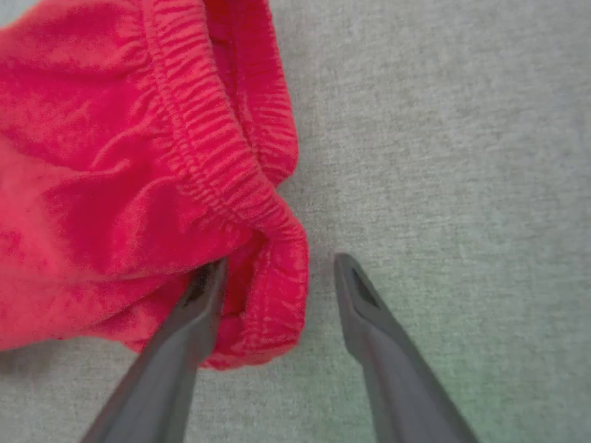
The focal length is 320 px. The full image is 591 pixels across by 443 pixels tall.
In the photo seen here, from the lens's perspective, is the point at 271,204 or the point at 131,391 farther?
the point at 271,204

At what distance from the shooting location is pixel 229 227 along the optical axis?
0.090 meters

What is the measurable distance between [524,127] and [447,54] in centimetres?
3.5

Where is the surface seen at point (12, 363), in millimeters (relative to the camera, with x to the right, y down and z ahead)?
(-115, 58, 123)

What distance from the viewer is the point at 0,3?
0.171 m

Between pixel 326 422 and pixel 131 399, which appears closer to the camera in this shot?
pixel 131 399

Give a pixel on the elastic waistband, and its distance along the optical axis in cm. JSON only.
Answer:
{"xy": [204, 136], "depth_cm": 8.2}

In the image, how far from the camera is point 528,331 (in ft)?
0.304

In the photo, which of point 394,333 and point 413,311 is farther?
point 413,311

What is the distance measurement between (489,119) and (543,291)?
54 mm

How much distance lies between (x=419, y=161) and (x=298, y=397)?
0.275ft

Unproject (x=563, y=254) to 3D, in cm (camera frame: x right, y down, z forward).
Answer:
(7.6, 0.9, 9.4)

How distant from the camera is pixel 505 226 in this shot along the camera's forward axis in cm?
9.8

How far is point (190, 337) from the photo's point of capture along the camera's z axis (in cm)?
7.7

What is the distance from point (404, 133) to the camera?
0.108 m

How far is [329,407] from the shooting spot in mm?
99

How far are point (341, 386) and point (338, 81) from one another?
0.101 meters

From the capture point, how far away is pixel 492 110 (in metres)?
0.105
